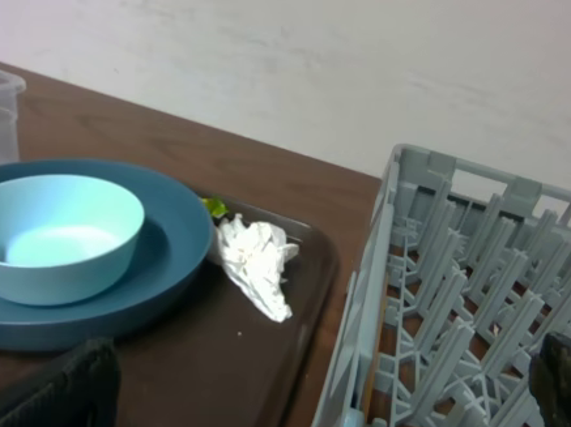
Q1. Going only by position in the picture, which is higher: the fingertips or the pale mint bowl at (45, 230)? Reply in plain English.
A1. In the picture, the pale mint bowl at (45, 230) appears higher than the fingertips.

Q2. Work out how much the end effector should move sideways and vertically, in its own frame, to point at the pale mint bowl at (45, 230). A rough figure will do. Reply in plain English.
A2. Go 224 mm left and 81 mm down.

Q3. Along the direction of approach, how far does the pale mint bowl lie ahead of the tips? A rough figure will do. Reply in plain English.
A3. 234 mm along the approach axis.

